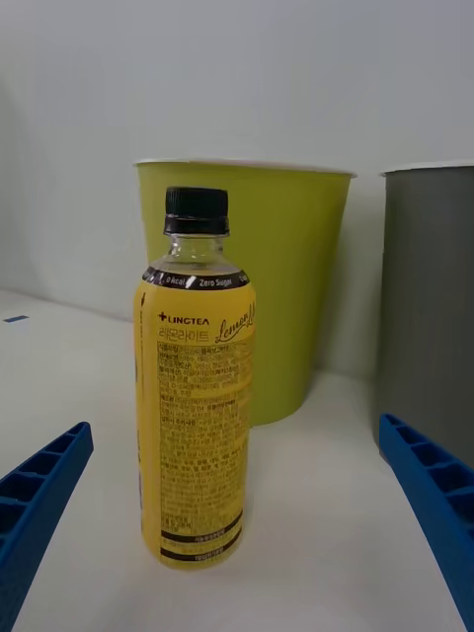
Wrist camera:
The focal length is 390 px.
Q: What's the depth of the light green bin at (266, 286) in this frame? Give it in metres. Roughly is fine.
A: 0.31
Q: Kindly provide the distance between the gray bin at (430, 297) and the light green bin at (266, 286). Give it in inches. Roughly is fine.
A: 5
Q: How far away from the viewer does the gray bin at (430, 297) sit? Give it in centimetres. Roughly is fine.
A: 25
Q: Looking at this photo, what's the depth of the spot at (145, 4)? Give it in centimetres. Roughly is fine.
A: 47
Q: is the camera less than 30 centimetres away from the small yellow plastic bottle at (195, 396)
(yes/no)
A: Yes.
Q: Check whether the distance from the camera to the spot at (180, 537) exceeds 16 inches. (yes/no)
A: No.
